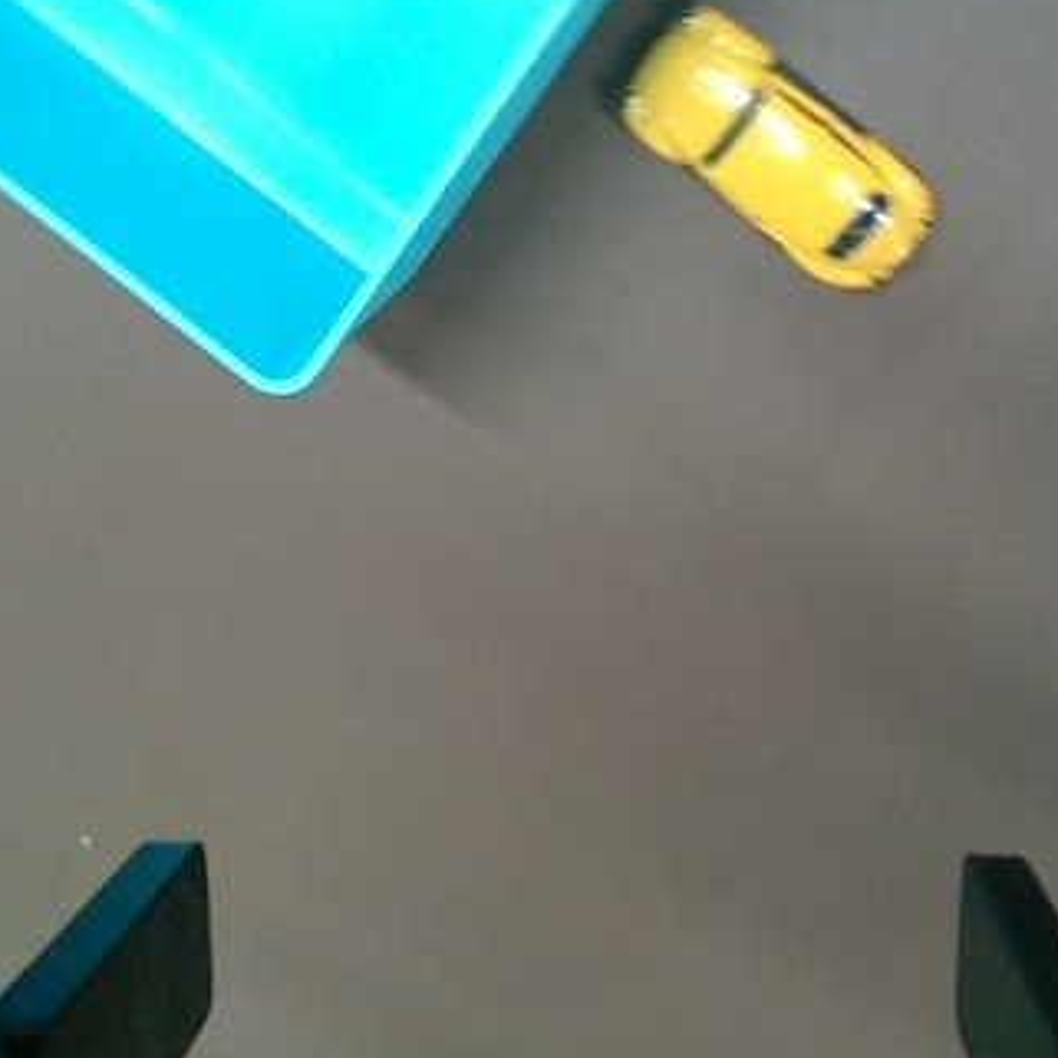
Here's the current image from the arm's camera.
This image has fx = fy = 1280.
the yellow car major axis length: 109 millimetres
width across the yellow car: 43 millimetres
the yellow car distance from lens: 403 millimetres
